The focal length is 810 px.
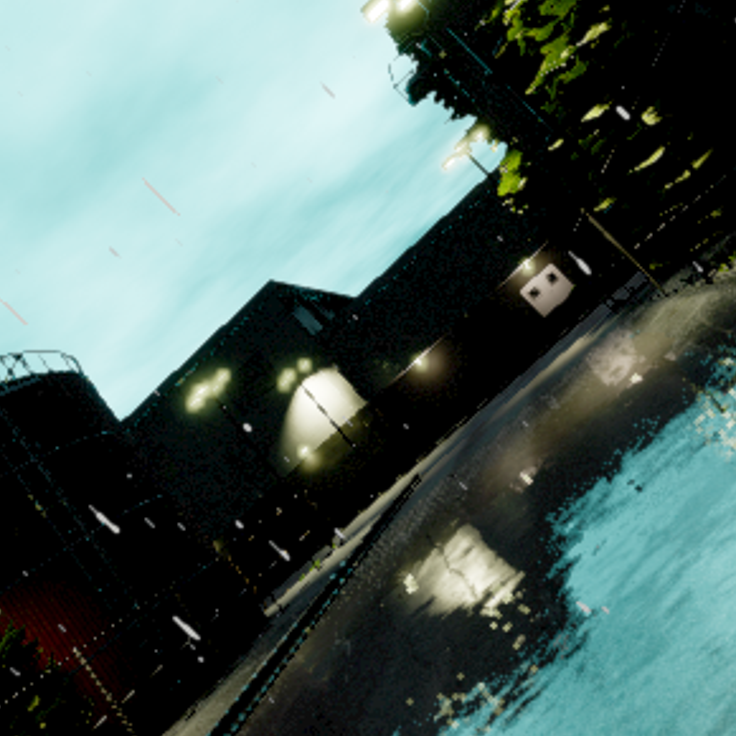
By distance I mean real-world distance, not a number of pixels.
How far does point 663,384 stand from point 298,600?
20.9 meters

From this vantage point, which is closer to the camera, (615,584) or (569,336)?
(615,584)

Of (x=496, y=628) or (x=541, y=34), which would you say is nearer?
(x=496, y=628)

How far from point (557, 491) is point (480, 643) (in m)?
3.90

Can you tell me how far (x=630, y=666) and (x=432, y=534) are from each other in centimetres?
1279

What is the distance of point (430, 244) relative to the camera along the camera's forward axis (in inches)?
2152

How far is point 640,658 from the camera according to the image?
17.0 feet

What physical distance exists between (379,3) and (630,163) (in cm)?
728

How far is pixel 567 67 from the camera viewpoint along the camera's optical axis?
20.0 meters

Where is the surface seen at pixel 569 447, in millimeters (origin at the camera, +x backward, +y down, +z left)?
(-13817, 1179, -3214)

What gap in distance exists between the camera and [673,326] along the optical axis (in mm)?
16677

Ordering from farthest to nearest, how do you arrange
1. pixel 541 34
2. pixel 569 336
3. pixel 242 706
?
pixel 569 336
pixel 541 34
pixel 242 706

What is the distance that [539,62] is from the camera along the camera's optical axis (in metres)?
25.2

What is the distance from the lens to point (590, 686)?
17.6 feet

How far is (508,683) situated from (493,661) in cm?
76

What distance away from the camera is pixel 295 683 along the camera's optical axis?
14520 millimetres

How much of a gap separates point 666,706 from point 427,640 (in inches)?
217

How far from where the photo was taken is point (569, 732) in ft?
16.6

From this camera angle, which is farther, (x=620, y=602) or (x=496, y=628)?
(x=496, y=628)

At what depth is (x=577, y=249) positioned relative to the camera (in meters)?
57.3

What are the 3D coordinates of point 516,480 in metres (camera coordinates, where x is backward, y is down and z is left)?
(-15.21, 1.89, -2.59)

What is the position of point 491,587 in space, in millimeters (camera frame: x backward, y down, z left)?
(-9615, 2348, -1321)

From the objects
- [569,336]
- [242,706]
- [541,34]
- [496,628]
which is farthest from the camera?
[569,336]
